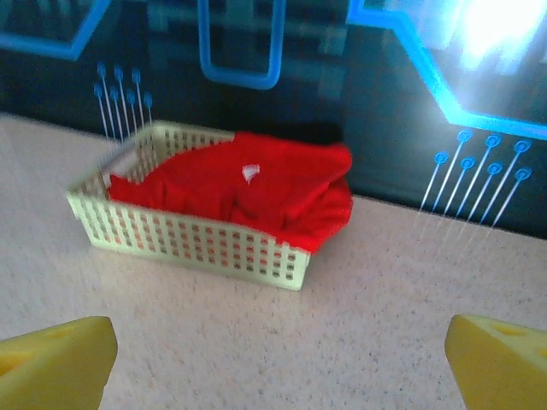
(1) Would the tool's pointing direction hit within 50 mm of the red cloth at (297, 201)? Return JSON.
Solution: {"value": false}
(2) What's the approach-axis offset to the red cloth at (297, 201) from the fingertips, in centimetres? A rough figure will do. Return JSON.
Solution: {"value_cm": 25}
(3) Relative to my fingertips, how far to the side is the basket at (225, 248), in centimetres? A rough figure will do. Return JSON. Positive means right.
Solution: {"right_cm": -6}
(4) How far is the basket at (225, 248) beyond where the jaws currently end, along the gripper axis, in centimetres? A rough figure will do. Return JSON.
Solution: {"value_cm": 23}
